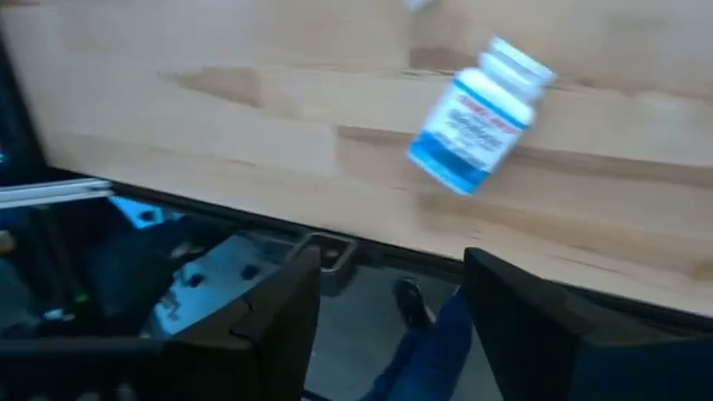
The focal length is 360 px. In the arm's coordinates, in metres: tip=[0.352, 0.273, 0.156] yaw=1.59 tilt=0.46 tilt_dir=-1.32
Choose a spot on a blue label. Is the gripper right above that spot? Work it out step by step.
Blue label: pixel (479, 117)
Where the gripper would land: (473, 150)
Error right in the picture ≈ 0.000 m
Error up in the picture ≈ 0.019 m
Picture right, in the arm's axes = (cos(yaw), sin(yaw)) = (cos(1.59), sin(1.59)) = (-0.019, 1.000)
Picture up, in the arm's axes = (-sin(yaw), cos(yaw)) = (-1.000, -0.019)
Move = error right × picture right + error up × picture up = 0.000 × (-0.019, 1.000) + 0.019 × (-1.000, -0.019) = (-0.019, 0.000) m
Goal = tip + move = (0.352, 0.273) + (-0.019, 0.000) = (0.333, 0.273) m
Length of the move = √((-0.019)² + 0.000²) = 0.019 m
Lined up (within 0.02 m)? 0.019 < 0.02, so yes
